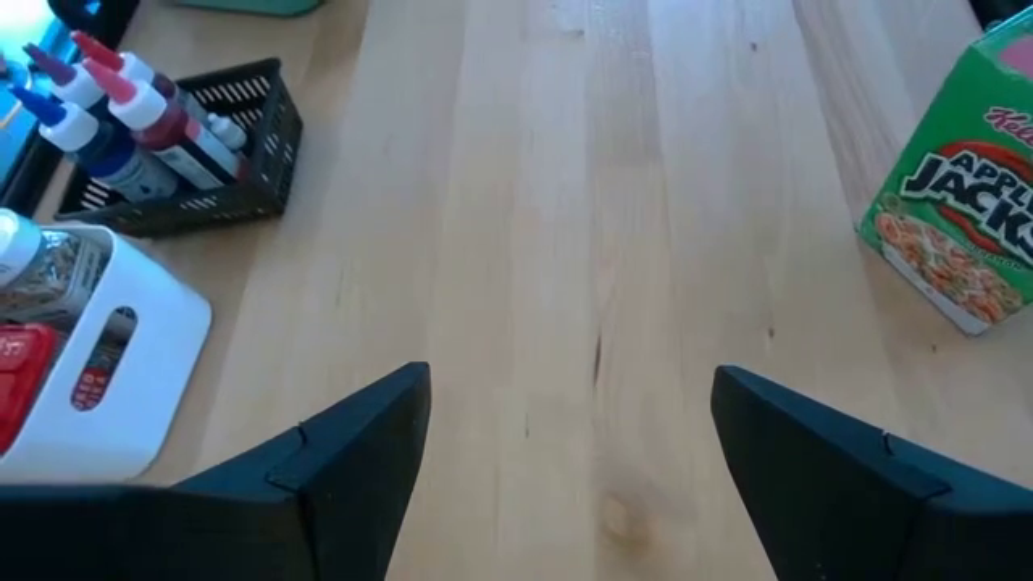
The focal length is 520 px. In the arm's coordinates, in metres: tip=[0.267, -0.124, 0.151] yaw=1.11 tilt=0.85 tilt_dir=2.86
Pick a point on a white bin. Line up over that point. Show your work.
White bin: pixel (97, 363)
Where the gripper would land: (609, 490)
Offset right in the image ≈ -0.267 m
Offset up in the image ≈ 0.063 m
Image right, in the arm's axes = (cos(yaw), sin(yaw)) = (cos(1.11), sin(1.11)) = (0.445, 0.896)
Image up, in the arm's axes = (-sin(yaw), cos(yaw)) = (-0.896, 0.445)
Move = offset right × image right + offset up × image up = -0.267 × (0.445, 0.896) + 0.063 × (-0.896, 0.445) = (-0.175, -0.211) m
Goal = tip + move = (0.267, -0.124) + (-0.175, -0.211) = (0.092, -0.335) m
Length of the move = √((-0.175)² + (-0.211)²) = 0.274 m
Lined up already (within 0.02 m)? 0.274 ≥ 0.02, so no
